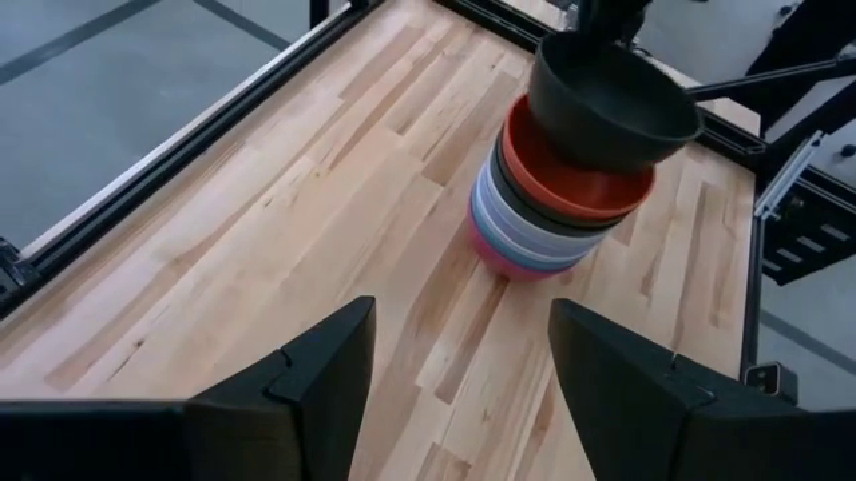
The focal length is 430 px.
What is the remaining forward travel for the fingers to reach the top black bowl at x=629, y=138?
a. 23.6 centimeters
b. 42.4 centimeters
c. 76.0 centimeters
a
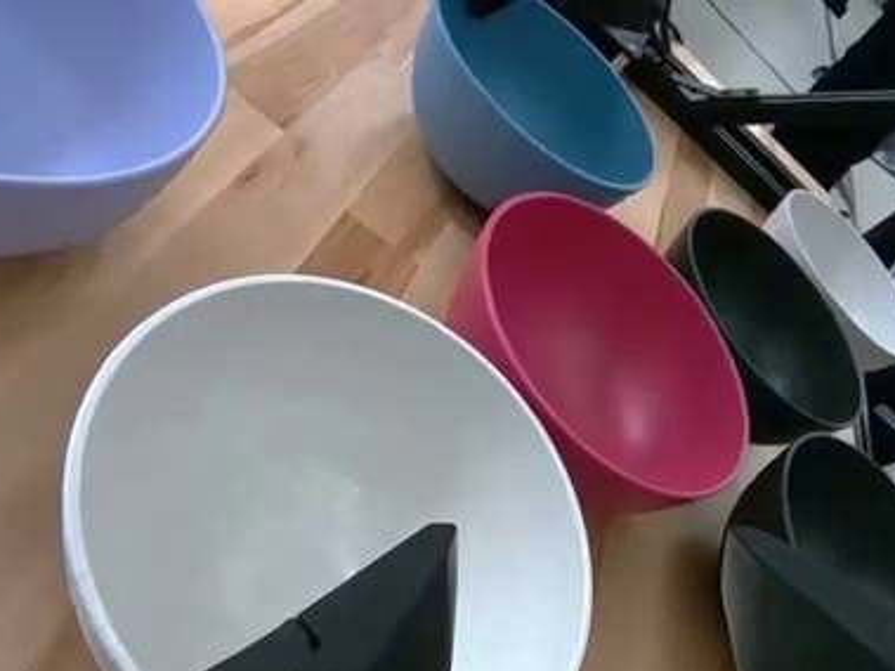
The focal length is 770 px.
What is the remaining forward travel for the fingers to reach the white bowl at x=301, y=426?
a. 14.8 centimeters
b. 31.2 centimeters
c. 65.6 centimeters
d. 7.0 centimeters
a
